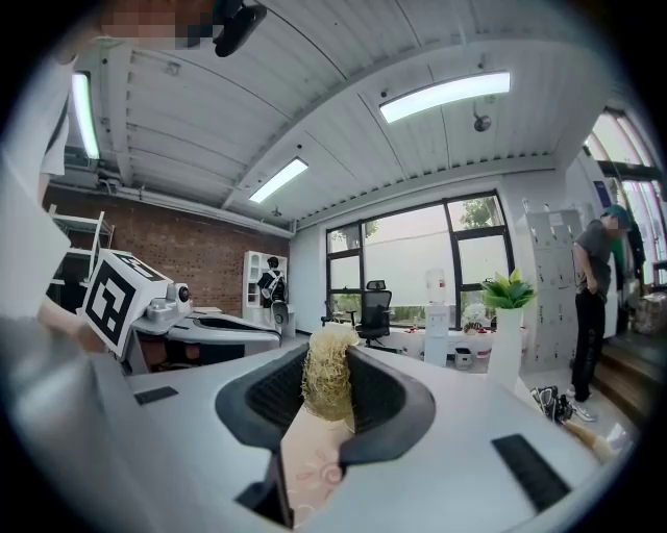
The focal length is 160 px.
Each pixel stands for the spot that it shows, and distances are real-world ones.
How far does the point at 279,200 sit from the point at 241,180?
1010 millimetres

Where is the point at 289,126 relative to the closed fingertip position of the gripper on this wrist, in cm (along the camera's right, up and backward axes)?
(-42.2, 158.3, -120.4)

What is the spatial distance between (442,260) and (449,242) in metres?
0.342

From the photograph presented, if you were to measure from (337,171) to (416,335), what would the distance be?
2.712 m

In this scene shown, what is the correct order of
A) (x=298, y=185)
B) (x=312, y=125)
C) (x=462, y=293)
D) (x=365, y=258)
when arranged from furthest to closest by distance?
(x=365, y=258)
(x=298, y=185)
(x=462, y=293)
(x=312, y=125)

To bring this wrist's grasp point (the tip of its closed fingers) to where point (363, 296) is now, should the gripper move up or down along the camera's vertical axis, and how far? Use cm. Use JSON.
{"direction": "down", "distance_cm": 44.2}

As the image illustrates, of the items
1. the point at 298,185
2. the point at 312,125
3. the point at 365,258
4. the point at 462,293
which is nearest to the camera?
the point at 312,125

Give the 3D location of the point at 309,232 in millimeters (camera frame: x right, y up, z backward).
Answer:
(-505, 906, -3828)

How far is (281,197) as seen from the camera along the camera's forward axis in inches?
111.85

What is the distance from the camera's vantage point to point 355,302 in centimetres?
323.9

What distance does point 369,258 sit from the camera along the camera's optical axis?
3130mm

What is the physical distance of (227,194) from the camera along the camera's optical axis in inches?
99.14

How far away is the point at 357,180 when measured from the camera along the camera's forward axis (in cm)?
242.6

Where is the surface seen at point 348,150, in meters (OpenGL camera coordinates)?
(0.258, 1.587, -1.796)

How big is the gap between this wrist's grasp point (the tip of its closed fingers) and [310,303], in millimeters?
3618

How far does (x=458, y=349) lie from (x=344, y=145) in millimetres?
3120

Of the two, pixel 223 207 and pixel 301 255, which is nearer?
pixel 223 207

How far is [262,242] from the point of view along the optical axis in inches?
140.22

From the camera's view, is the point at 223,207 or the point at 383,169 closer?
the point at 383,169

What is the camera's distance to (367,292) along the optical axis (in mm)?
2585

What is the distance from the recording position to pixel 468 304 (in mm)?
1961

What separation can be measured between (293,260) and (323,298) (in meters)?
1.311

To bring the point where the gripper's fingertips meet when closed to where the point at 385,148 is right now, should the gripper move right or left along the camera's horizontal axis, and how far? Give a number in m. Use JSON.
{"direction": "right", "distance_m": 0.750}

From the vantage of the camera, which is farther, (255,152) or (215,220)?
(215,220)

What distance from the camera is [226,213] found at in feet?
8.716

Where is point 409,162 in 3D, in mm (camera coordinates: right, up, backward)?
(1194, 1591, -1937)

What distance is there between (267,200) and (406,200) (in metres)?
2.651
